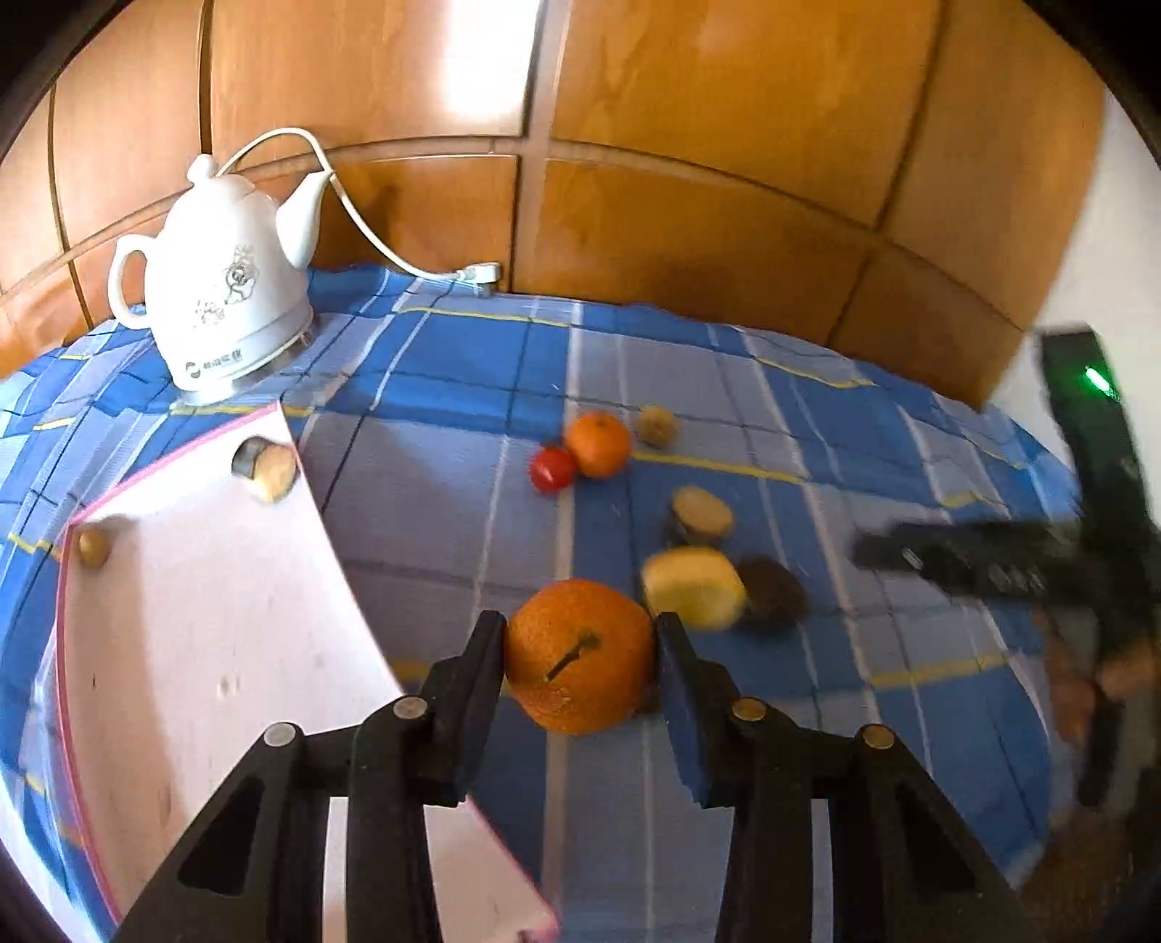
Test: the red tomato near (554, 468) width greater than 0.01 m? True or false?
True.
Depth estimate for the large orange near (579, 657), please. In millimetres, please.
Roughly 95 mm.
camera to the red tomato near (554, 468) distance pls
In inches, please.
Roughly 9.5 in.
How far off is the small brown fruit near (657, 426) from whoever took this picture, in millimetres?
Roughly 282 mm.
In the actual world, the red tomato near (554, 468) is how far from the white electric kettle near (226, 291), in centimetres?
Roughly 27.4 cm.
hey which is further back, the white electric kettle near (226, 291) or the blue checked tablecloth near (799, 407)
The blue checked tablecloth.
